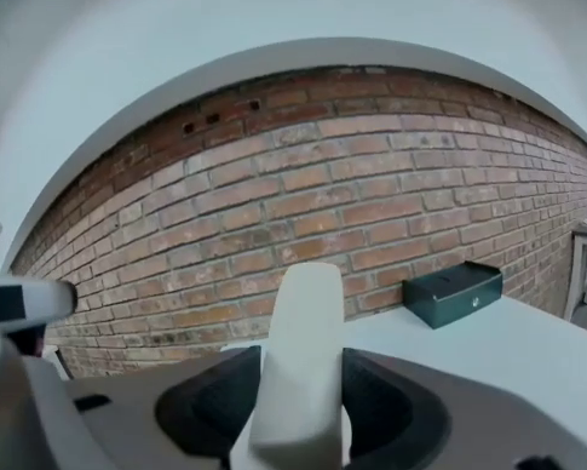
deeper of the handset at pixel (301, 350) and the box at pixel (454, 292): box
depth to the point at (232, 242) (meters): 0.466
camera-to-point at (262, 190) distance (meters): 0.460
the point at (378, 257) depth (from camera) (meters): 0.452
